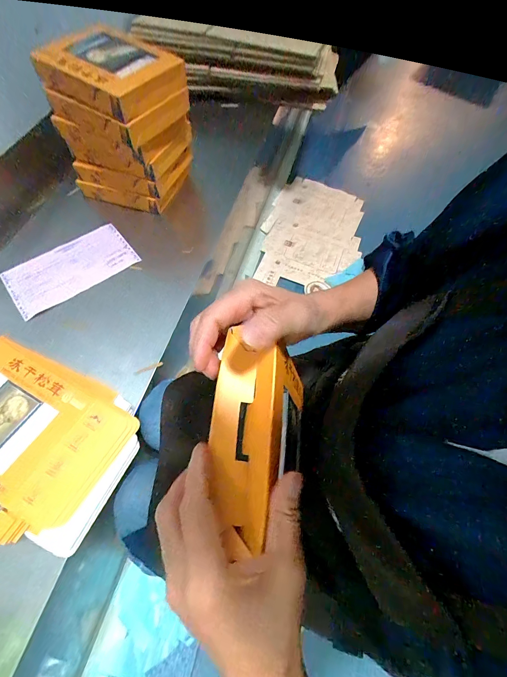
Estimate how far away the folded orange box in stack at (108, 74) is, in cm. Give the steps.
Edge pixels: (47, 43), (167, 97)
Physical span: about 23.0 cm
Span in the image = sqrt((167 - 47)^2 + (97 - 43)^2) = 132 px
Focal length: about 310 px
Distance from the camera = focal length * physical span / span in the image = 310 * 23.0 / 132 = 54.0 cm
